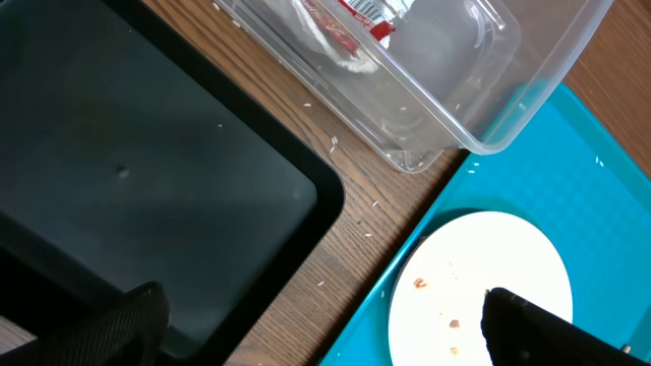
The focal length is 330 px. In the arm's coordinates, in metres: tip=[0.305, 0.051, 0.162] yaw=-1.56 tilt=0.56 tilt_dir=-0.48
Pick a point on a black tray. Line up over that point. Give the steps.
Black tray: pixel (166, 189)
Spot straight below the gripper: (264, 233)
Offset right in the picture ≈ -0.071 m
Offset up in the picture ≈ 0.033 m
Picture right, in the arm's axes = (cos(yaw), sin(yaw)) = (cos(-1.56), sin(-1.56)) = (0.011, -1.000)
Picture up, in the arm's axes = (-sin(yaw), cos(yaw)) = (1.000, 0.011)
Move = offset right × picture right + offset up × picture up = -0.071 × (0.011, -1.000) + 0.033 × (1.000, 0.011) = (0.032, 0.071) m
Goal = tip + move = (0.305, 0.051) + (0.032, 0.071) = (0.337, 0.122) m
Length of the move = √(0.032² + 0.071²) = 0.078 m
Already lined up (within 0.02 m)? 0.078 ≥ 0.02, so no
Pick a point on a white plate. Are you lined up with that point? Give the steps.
White plate: pixel (489, 252)
Spot straight below the gripper: (264, 233)
Offset right in the picture ≈ 0.202 m
Offset up in the picture ≈ -0.022 m
Picture right, in the arm's axes = (cos(yaw), sin(yaw)) = (cos(-1.56), sin(-1.56)) = (0.011, -1.000)
Picture up, in the arm's axes = (-sin(yaw), cos(yaw)) = (1.000, 0.011)
Move = offset right × picture right + offset up × picture up = 0.202 × (0.011, -1.000) + (-0.022) × (1.000, 0.011) = (-0.020, -0.202) m
Goal = tip + move = (0.305, 0.051) + (-0.020, -0.202) = (0.285, -0.151) m
Length of the move = √((-0.020)² + (-0.202)²) = 0.203 m
Lined up (within 0.02 m)? 0.203 ≥ 0.02, so no
